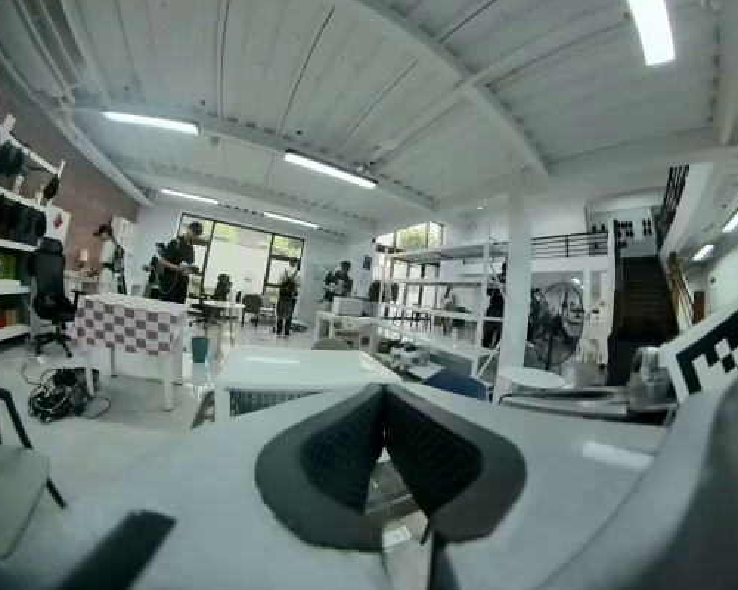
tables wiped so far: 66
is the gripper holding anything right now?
no, there's nothing plainly held between its dark fingers.
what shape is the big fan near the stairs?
the big fan is round.
From where this photo was taken, how far away is the white table near (297, 373)?
approx. 49 centimetres
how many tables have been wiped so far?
66 tables
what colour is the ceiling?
white
